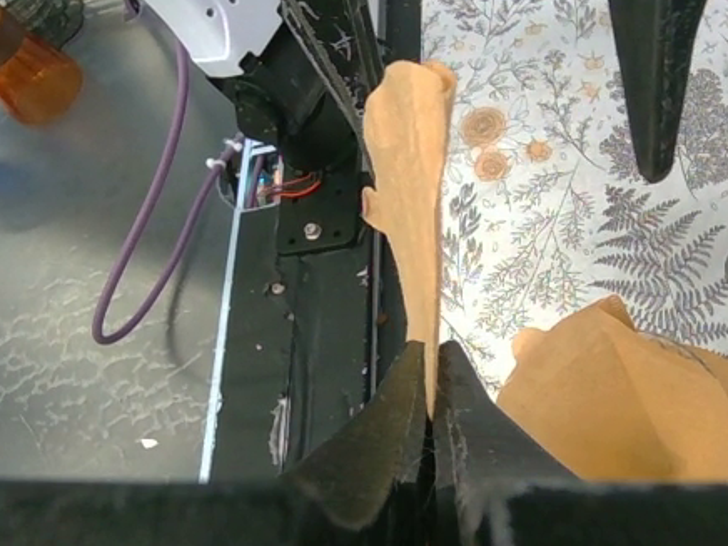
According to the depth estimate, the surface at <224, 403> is 0.57 m from the camera.
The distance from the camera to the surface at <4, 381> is 0.67 m.
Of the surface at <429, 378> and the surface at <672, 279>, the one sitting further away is the surface at <672, 279>.
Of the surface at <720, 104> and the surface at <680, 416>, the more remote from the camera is the surface at <720, 104>.
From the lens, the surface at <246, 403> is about 0.56 m away.
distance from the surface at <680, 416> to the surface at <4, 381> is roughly 0.58 m
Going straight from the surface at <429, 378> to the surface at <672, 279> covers 0.42 m.
